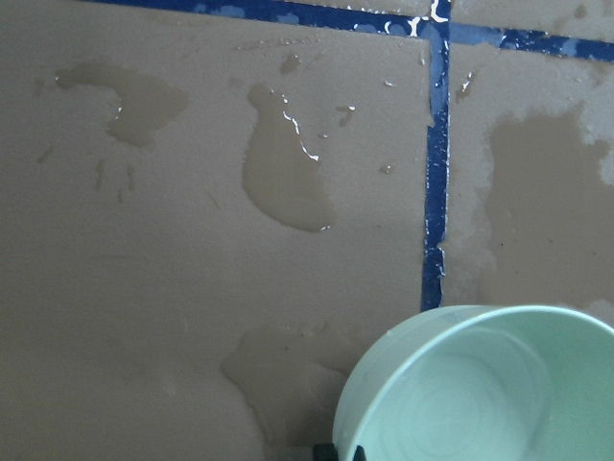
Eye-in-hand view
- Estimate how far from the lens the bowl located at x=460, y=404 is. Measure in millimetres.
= 197
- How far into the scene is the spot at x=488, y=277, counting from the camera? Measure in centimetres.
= 20.7
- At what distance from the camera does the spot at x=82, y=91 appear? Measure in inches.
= 7.3
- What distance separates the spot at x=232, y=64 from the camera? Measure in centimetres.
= 19.5
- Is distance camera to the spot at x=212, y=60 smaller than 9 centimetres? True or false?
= False.
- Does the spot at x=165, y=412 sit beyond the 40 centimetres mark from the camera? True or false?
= False.
